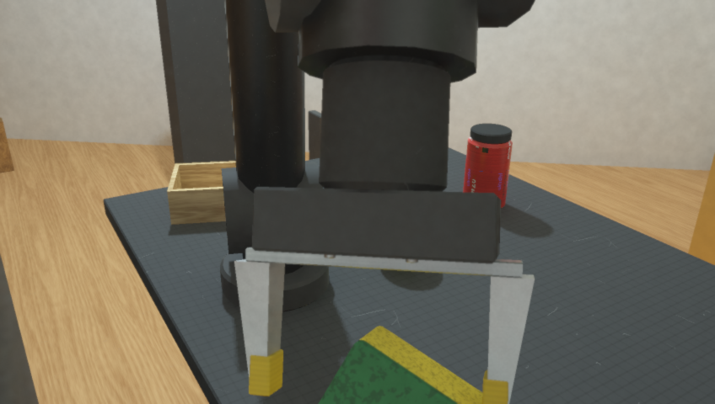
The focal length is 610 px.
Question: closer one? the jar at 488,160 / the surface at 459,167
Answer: jar at 488,160

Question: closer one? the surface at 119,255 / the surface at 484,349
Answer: surface at 484,349

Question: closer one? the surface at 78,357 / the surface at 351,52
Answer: surface at 351,52

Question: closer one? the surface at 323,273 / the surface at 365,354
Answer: surface at 365,354

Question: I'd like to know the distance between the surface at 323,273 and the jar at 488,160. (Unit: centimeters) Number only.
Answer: 34.4

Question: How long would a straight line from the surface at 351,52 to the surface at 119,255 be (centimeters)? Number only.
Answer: 271.0

